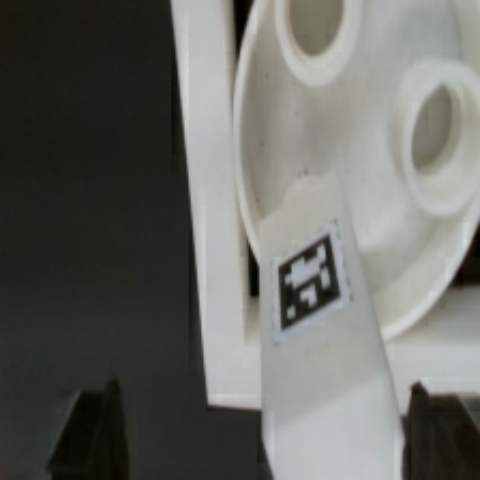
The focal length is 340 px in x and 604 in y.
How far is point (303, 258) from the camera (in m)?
0.12
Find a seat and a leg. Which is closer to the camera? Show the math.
Seat: at (365, 129), depth ≈ 15.1 cm
Leg: at (318, 322), depth ≈ 10.3 cm
Compare the depths: 10.3 < 15.1
Answer: leg
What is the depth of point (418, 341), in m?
0.15
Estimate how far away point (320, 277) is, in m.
0.11
